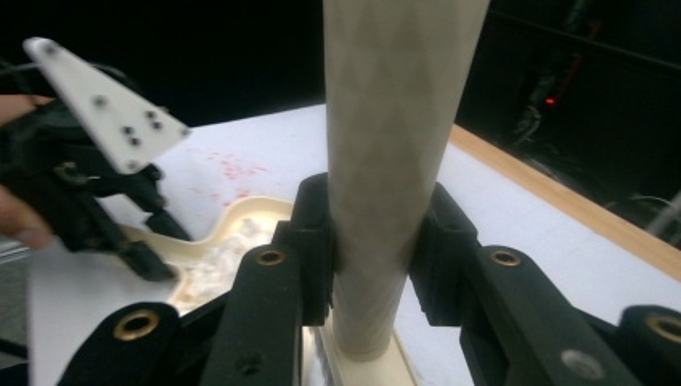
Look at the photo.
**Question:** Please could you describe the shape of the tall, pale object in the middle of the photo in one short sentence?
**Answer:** It is long and roughly cylindrical.

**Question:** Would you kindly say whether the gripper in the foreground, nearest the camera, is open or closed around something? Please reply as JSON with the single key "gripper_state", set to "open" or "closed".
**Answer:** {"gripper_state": "closed"}

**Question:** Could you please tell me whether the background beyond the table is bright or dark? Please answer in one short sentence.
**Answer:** The background beyond the table is mostly dark.

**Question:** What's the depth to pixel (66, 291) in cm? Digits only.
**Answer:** 25.6

